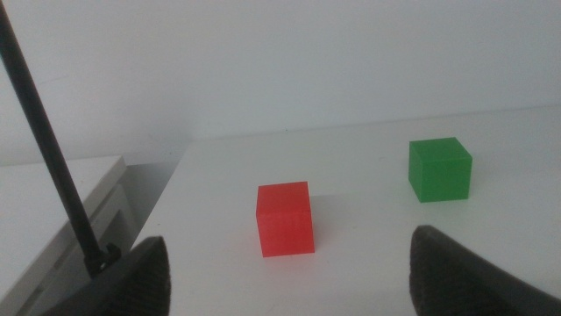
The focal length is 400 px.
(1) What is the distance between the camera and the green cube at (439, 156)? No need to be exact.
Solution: 0.42m
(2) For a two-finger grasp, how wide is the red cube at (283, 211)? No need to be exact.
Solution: 0.05m
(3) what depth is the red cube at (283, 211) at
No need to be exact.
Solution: 0.36m
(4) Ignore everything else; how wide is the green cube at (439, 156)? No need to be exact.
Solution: 0.07m
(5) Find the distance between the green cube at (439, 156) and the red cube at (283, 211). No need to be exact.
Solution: 0.18m
